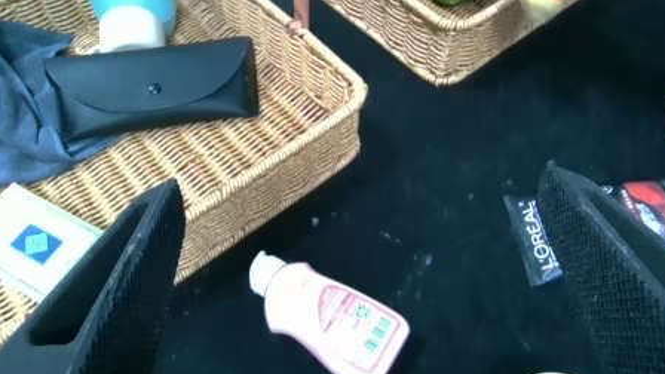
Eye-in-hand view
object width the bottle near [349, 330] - 0.045m.
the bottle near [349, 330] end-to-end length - 0.111m.
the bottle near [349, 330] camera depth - 0.300m.
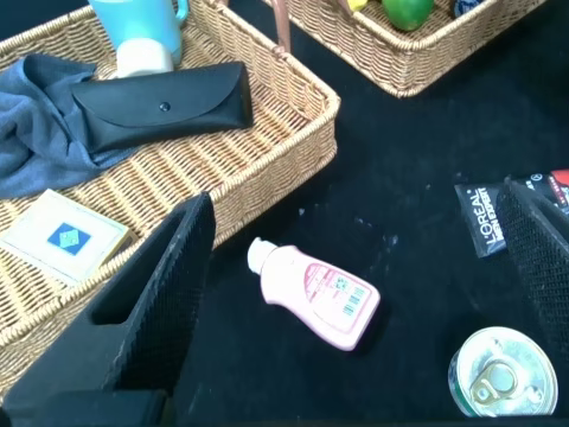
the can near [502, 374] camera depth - 0.260m.
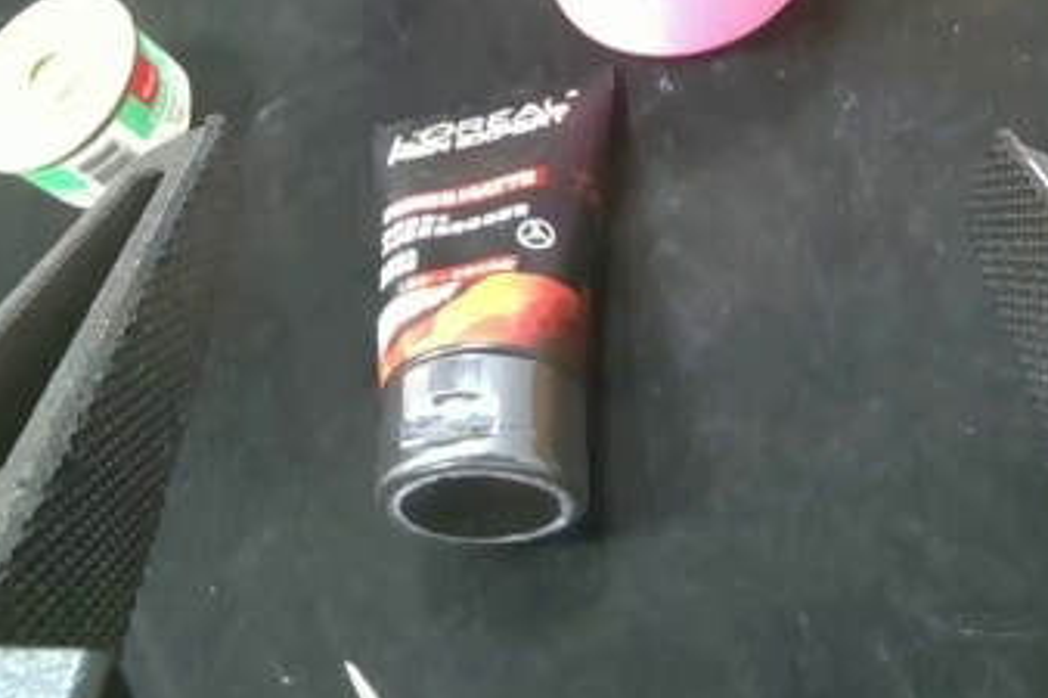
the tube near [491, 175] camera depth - 0.270m.
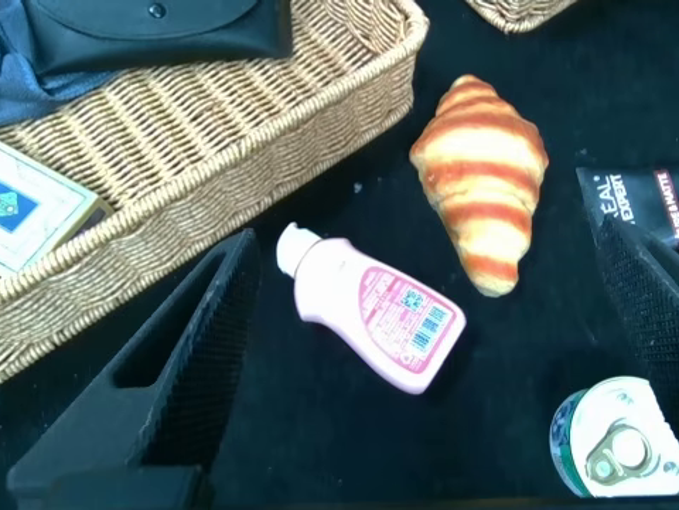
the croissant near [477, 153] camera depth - 0.265m.
